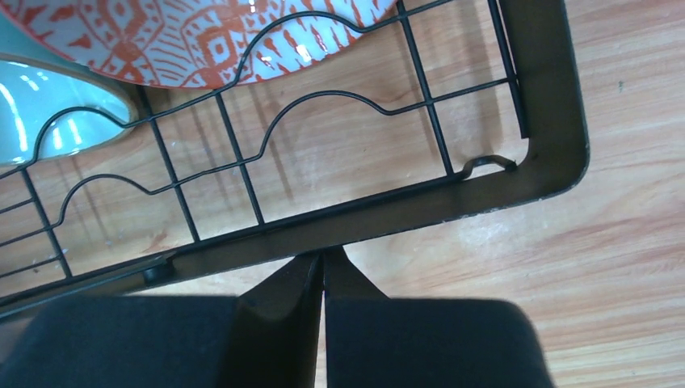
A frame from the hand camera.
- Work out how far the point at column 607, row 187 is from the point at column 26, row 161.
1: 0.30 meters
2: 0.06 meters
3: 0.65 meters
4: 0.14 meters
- 1: 0.30 meters
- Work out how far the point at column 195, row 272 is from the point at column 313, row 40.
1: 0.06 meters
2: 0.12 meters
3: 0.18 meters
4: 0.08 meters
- 2: 0.12 meters
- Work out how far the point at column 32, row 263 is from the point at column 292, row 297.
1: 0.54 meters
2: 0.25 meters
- 2: 0.25 meters
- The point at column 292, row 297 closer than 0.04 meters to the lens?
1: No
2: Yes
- 1: No
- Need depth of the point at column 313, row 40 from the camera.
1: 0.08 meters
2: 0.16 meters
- 2: 0.16 meters
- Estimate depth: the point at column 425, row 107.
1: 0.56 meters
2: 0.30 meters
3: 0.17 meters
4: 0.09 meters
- 3: 0.17 meters
